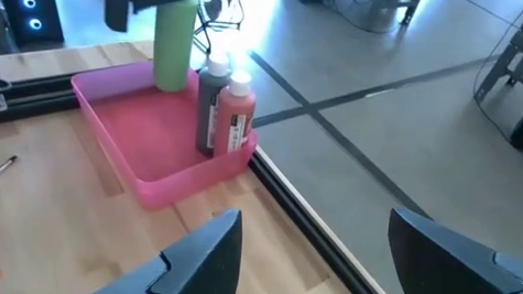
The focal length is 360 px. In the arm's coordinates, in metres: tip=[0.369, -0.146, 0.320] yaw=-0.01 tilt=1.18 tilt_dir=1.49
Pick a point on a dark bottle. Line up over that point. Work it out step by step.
Dark bottle: pixel (210, 107)
Spot straight below the gripper: below the picture
Offset right in the picture ≈ -0.089 m
Offset up in the picture ≈ 0.357 m
Picture right, in the arm's axes = (cos(yaw), sin(yaw)) = (cos(-0.01), sin(-0.01)) = (1.000, -0.010)
Picture up, in the arm's axes = (-sin(yaw), cos(yaw)) = (0.010, 1.000)
Move = offset right · picture right + offset up · picture up = -0.089 · (1.000, -0.010) + 0.357 · (0.010, 1.000) = (-0.085, 0.358) m
Goal = tip + move = (0.369, -0.146) + (-0.085, 0.358) = (0.284, 0.212) m
Distance to move = √((-0.085)² + 0.358²) = 0.368 m
Lined up before moving (within 0.02 m)? 0.368 ≥ 0.02, so no
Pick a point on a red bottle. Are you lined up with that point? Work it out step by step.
Red bottle: pixel (236, 119)
Spot straight below the gripper: below the picture
Offset right in the picture ≈ -0.049 m
Offset up in the picture ≈ 0.322 m
Picture right, in the arm's axes = (cos(yaw), sin(yaw)) = (cos(-0.01), sin(-0.01)) = (1.000, -0.010)
Picture up, in the arm's axes = (-sin(yaw), cos(yaw)) = (0.010, 1.000)
Move = offset right · picture right + offset up · picture up = -0.049 · (1.000, -0.010) + 0.322 · (0.010, 1.000) = (-0.046, 0.322) m
Goal = tip + move = (0.369, -0.146) + (-0.046, 0.322) = (0.323, 0.176) m
Distance to move = √((-0.046)² + 0.322²) = 0.325 m
Lined up (within 0.02 m)? 0.325 ≥ 0.02, so no
